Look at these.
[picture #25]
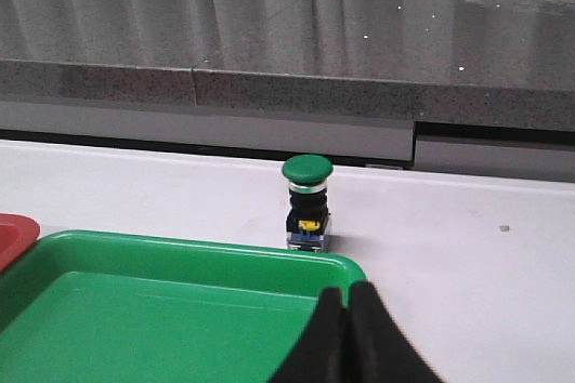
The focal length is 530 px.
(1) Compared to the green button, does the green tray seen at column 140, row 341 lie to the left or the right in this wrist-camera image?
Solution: Left.
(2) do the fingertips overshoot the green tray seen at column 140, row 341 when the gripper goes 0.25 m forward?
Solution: Yes.
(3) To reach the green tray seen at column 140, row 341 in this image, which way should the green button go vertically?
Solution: Down.
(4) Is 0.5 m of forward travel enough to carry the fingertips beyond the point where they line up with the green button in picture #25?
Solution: Yes.
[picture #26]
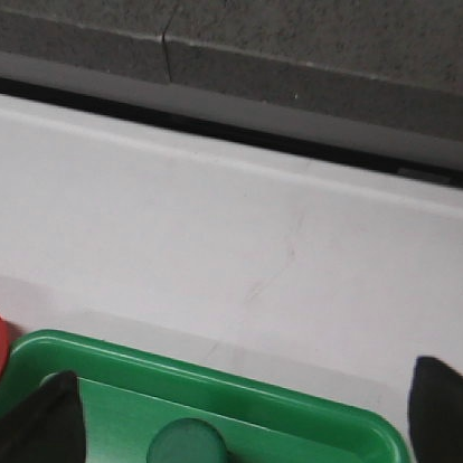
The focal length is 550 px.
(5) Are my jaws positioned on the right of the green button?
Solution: Yes.
